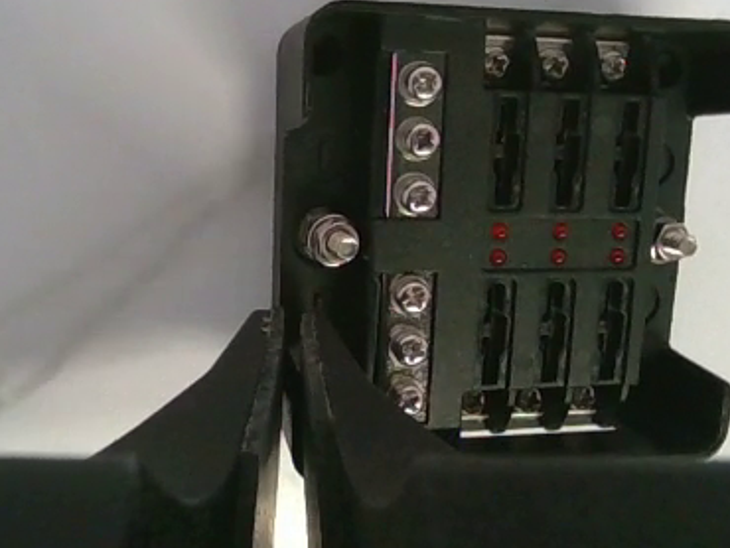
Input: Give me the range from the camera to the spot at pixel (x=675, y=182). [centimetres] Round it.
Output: Depth: 16 centimetres.
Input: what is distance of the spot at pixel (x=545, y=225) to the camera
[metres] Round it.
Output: 0.15 metres or so.
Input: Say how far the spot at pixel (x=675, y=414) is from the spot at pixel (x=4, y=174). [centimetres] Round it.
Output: Straight line: 14 centimetres.
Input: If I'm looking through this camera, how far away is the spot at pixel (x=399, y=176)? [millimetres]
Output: It's about 139 millimetres away.
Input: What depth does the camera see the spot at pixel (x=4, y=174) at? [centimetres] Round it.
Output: Estimated at 14 centimetres.
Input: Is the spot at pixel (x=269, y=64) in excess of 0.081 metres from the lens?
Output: Yep.
